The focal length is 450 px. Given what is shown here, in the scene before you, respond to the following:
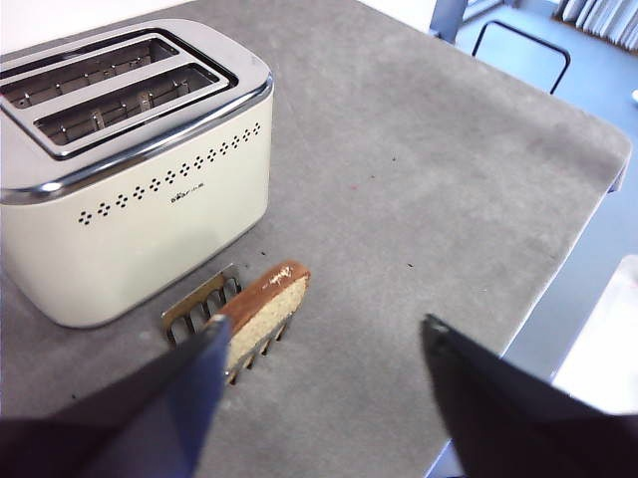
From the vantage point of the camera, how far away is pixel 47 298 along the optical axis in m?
0.357

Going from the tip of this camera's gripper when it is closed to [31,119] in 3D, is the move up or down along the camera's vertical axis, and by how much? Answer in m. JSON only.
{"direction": "up", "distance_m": 0.110}

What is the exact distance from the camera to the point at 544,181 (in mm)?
640

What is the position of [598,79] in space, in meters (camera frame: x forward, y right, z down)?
(2.675, 1.602, -0.947)

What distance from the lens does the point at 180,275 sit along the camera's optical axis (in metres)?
0.435

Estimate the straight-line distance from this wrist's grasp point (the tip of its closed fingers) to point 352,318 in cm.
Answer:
32.7

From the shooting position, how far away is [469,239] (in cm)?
54.8

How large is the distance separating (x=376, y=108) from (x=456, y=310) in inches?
14.44

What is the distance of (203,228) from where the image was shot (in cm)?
41.8

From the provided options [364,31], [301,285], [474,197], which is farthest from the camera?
[364,31]

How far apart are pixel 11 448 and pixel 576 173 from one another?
2.423 feet

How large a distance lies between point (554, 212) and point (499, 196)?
7.3cm

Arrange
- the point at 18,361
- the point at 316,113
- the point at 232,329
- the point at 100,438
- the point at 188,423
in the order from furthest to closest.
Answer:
the point at 316,113 > the point at 18,361 > the point at 232,329 > the point at 188,423 > the point at 100,438

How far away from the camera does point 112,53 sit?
0.391 metres

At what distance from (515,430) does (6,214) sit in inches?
12.13

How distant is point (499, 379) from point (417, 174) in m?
0.545

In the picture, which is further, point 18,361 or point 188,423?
point 18,361

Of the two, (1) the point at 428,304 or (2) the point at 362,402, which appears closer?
(2) the point at 362,402

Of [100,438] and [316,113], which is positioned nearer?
[100,438]

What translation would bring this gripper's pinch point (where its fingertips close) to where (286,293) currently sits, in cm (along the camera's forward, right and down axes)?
(18.6, -2.8, 1.1)

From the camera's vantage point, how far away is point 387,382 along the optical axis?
41.5 cm

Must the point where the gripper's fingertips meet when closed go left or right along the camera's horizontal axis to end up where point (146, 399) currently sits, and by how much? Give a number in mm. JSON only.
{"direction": "left", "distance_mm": 34}

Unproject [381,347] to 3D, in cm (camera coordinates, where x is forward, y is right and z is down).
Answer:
(43.8, 5.3, 10.4)

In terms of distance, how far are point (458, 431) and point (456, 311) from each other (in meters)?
0.385

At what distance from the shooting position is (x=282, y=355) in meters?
0.419

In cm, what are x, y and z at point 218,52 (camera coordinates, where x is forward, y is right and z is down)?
(40.8, -9.6, -16.8)

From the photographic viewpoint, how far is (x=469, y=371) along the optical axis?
0.328 feet
